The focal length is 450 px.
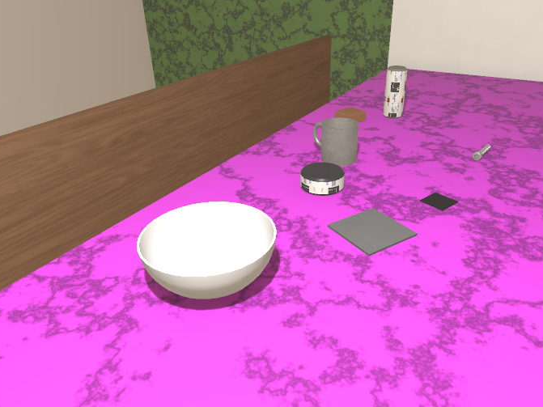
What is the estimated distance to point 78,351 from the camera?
0.522 m

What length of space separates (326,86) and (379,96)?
1.934ft

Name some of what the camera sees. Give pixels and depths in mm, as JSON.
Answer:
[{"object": "can", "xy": [322, 179], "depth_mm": 822}, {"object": "tile", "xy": [371, 231], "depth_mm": 718}]

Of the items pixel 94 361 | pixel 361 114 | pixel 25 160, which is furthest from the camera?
pixel 361 114

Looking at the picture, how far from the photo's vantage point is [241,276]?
0.538m

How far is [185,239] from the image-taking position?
0.669 m

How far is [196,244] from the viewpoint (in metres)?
0.674

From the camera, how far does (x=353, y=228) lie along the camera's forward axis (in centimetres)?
72.6

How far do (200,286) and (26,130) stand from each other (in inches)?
23.24

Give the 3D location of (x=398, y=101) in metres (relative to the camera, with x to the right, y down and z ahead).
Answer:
(0.345, -0.276, 1.201)

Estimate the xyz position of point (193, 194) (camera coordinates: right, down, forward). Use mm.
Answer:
(-148, -17, 860)

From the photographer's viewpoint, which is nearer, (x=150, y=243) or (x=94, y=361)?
(x=94, y=361)

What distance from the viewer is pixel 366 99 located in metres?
1.405

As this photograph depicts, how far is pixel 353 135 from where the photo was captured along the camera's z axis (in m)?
0.931

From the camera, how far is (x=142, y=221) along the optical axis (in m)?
0.778

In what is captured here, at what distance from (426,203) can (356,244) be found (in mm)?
197

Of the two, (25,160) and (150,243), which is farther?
(25,160)

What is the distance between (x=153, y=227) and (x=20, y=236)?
0.459 metres
